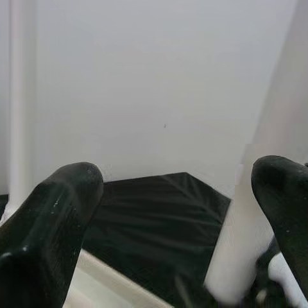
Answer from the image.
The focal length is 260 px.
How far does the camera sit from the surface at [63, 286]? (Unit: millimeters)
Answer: approx. 67 millimeters
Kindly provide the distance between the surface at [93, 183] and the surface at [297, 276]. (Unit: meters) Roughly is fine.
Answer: approx. 0.07 meters
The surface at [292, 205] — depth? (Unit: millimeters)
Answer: approx. 75 millimeters
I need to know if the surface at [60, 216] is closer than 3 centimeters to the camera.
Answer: no
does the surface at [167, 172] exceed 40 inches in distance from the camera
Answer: no
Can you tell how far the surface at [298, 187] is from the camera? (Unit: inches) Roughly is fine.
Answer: approx. 3 inches
